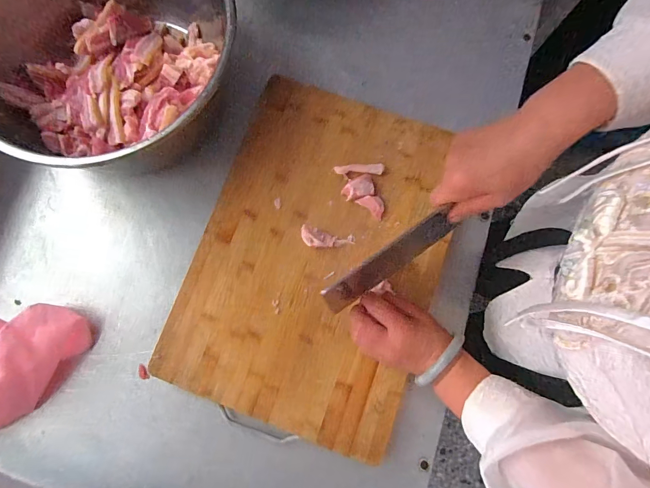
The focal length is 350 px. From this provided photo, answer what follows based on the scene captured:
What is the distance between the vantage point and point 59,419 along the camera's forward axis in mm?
424

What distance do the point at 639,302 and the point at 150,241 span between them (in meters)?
0.498

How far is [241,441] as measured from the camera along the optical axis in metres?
0.432

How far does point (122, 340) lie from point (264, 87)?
1.324 feet

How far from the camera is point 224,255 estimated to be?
0.444 metres

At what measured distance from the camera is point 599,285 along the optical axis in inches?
8.57

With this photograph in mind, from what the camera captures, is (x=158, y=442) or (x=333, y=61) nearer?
(x=158, y=442)

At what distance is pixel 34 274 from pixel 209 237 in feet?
0.828

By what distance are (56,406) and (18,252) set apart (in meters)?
0.219

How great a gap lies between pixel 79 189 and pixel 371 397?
1.587 feet

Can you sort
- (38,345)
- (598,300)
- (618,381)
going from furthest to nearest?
(38,345)
(598,300)
(618,381)

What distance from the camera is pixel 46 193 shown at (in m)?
0.472

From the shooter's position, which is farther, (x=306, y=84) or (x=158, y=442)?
(x=306, y=84)

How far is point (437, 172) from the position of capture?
19.14 inches

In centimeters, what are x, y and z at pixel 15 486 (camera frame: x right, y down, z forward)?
(-38.3, 29.9, 39.6)

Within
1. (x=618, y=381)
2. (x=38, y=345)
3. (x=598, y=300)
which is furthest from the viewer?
(x=38, y=345)

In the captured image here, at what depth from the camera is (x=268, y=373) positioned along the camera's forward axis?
0.425 meters

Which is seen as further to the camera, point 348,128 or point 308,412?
point 348,128

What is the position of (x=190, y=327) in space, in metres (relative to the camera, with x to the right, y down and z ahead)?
(-0.172, 0.107, 0.430)

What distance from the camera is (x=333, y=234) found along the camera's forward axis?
0.466 meters

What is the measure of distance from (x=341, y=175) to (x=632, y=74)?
29.1 cm

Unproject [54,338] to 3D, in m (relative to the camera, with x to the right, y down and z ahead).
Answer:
(-0.338, 0.118, 0.409)

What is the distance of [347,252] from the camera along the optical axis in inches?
18.08
